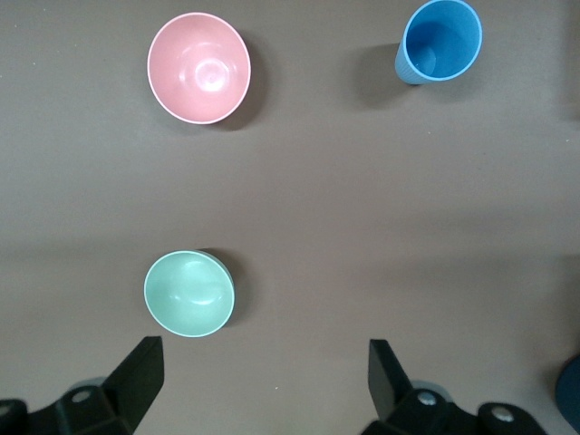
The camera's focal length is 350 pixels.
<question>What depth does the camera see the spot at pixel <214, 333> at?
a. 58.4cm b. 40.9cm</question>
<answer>a</answer>
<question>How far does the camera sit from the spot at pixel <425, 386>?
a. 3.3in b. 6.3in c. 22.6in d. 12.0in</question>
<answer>c</answer>
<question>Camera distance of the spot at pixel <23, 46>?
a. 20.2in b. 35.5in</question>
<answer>a</answer>
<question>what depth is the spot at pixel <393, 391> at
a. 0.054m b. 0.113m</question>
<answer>b</answer>
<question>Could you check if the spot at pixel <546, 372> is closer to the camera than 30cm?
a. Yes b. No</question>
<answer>b</answer>
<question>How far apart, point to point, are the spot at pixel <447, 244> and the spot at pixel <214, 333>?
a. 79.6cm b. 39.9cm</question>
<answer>b</answer>
